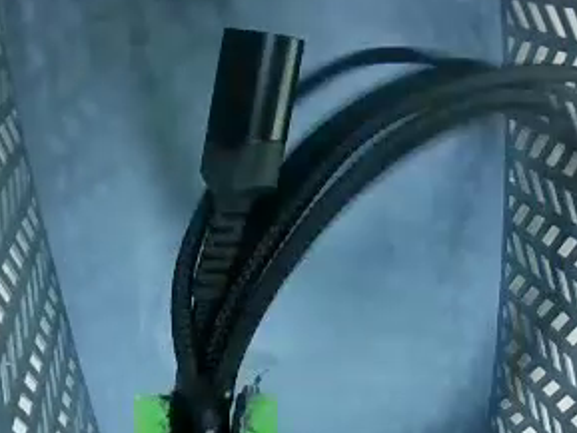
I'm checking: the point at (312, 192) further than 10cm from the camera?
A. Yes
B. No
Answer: A
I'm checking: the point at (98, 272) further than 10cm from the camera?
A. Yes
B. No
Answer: A
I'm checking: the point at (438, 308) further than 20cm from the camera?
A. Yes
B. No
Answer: A
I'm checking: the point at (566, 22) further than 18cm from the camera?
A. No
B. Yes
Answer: B
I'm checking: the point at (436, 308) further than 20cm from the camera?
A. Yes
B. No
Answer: A
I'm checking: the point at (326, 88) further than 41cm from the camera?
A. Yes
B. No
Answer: B
